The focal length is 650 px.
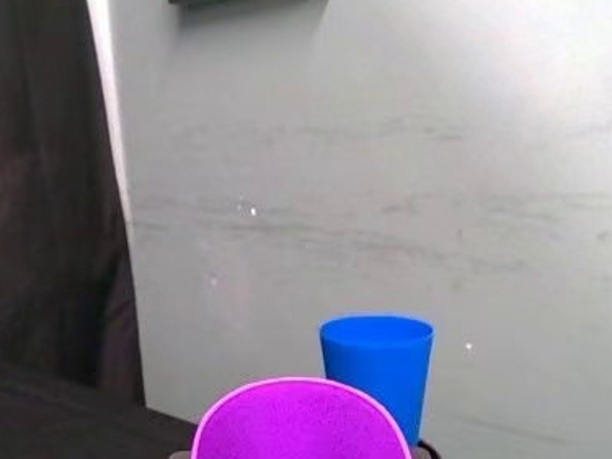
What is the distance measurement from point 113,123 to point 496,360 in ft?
2.37

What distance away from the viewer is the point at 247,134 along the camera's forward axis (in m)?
0.92

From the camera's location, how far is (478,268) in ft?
2.42

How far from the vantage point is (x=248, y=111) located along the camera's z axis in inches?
35.76

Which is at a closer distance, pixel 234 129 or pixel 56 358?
pixel 234 129

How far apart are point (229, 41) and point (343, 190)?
276mm

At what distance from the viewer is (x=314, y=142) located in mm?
850

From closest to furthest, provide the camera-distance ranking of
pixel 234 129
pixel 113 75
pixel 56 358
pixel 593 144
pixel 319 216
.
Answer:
1. pixel 593 144
2. pixel 319 216
3. pixel 234 129
4. pixel 56 358
5. pixel 113 75

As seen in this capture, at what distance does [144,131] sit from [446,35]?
52.7 centimetres

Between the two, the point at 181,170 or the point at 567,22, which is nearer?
the point at 567,22

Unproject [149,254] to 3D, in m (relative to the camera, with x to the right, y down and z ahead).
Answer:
(-0.268, 0.042, 1.080)

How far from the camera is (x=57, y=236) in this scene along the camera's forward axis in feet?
3.26

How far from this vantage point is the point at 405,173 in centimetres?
77.6

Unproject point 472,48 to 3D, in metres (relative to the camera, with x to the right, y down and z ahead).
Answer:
(0.175, -0.192, 0.711)

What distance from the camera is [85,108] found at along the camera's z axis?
40.61 inches

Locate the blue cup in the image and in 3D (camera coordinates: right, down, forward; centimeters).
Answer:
(379, 371), at (3.7, 7.3, 33.2)

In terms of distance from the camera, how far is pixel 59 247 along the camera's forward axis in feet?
3.27

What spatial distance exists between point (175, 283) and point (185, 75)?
33.2 cm
